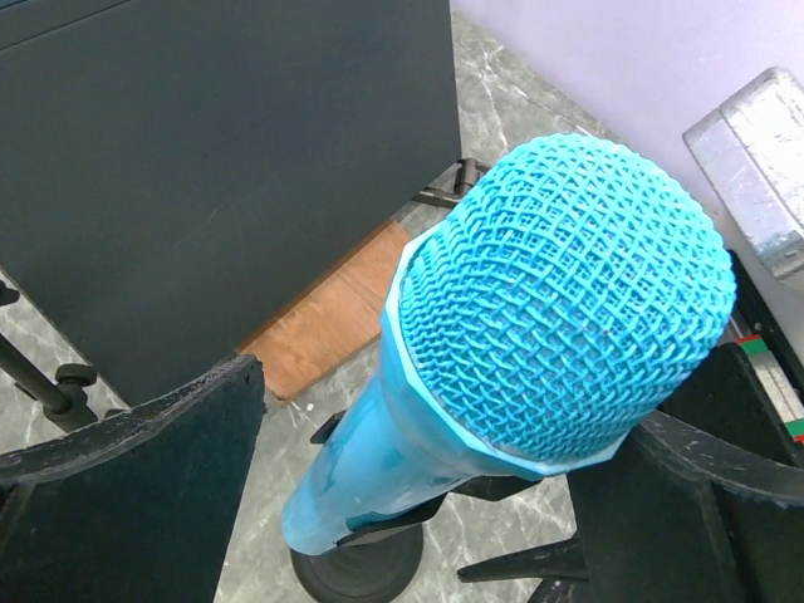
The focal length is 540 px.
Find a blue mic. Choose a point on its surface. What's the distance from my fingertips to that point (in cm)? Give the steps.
Where the fingertips would meet: pixel (408, 368), depth ≈ 14.9 cm
Blue mic: pixel (554, 303), depth ≈ 7.0 cm
Forward = object depth − fingertip depth = 7.0 − 14.9 = -7.9 cm
Right of the fingertips ≈ 2.2 cm
Down from the fingertips ≈ -1.8 cm
Distance = √(forward² + right² + down²) = √((-7.9)² + 2.2² + (-1.8)²) = 8.4 cm
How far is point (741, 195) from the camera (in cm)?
11.5
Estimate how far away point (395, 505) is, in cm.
14.2
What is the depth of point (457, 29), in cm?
82.7
